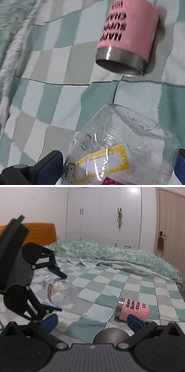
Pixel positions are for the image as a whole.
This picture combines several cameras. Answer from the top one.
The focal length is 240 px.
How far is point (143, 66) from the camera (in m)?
0.32
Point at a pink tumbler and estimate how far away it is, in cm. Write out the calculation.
Location: (127, 35)
Edges: (103, 28), (154, 42)
Size in the image = √((154 − 103)² + (42 − 28)²) = 53 px
Real size ≈ 7.1 cm
Distance from the camera = focal length × real size / size in the image = 240 × 7.1 / 53 = 32.2 cm
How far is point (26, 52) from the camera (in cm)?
71.4
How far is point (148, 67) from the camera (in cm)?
32.5
